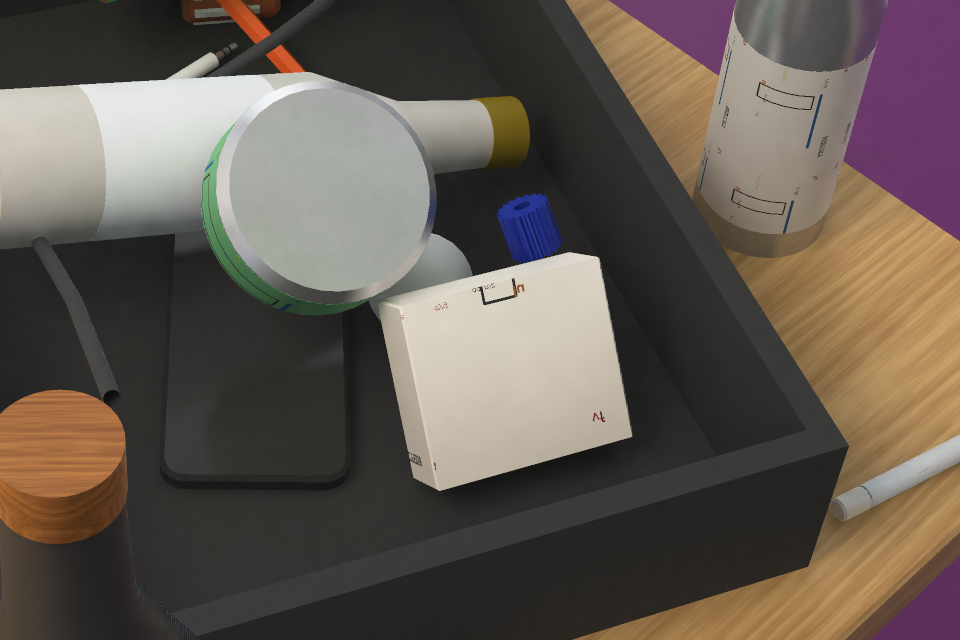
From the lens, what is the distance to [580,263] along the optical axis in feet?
2.804

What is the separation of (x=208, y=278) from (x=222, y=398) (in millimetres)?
63

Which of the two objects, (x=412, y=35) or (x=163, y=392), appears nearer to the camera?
(x=163, y=392)

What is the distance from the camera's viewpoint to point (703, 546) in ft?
2.687

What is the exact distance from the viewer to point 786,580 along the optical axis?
2.814 ft

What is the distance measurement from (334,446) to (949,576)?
1.258 metres

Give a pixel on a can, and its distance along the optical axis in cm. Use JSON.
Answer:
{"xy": [318, 198], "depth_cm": 83.6}

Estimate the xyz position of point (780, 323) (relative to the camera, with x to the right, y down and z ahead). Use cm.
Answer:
(12.6, 0.1, 94.4)

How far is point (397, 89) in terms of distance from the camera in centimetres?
101.4

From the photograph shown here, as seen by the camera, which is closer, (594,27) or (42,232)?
(42,232)

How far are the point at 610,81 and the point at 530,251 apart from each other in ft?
0.295

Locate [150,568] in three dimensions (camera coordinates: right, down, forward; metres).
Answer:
(-0.121, 0.092, 0.833)

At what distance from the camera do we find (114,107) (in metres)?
0.850

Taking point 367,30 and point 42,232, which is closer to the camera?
point 42,232

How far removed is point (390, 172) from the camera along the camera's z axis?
847 mm

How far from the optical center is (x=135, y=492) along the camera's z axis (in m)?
0.855

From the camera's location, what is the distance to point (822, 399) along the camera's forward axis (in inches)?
36.17

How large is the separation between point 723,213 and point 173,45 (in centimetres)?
26.1
